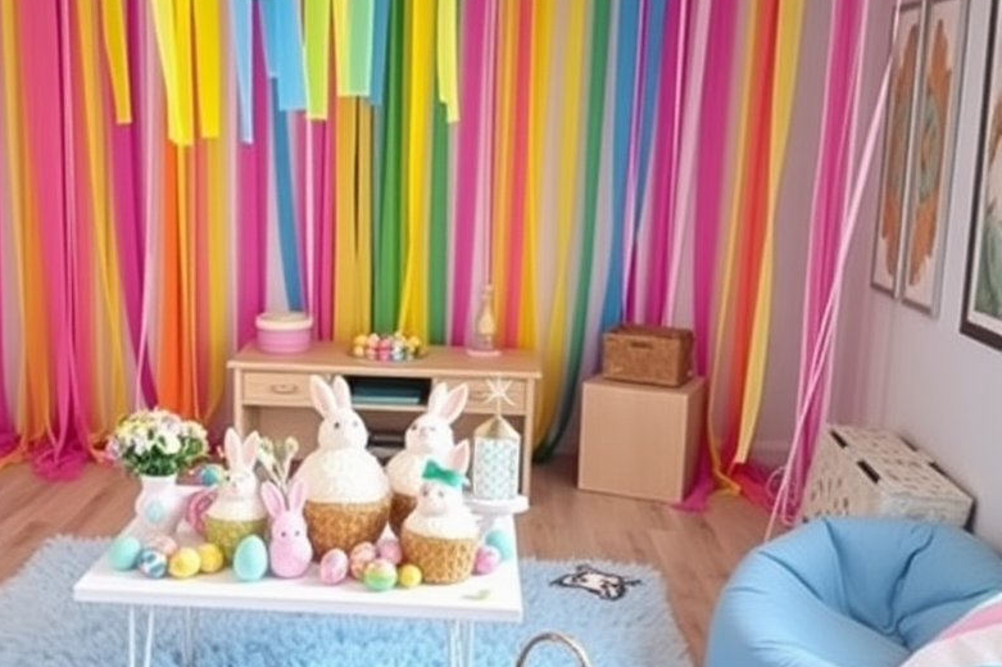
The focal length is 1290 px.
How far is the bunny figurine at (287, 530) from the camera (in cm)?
275.2
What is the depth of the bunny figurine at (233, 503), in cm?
282.6
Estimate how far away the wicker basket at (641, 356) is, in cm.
489.8
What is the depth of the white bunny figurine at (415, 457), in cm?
291.8
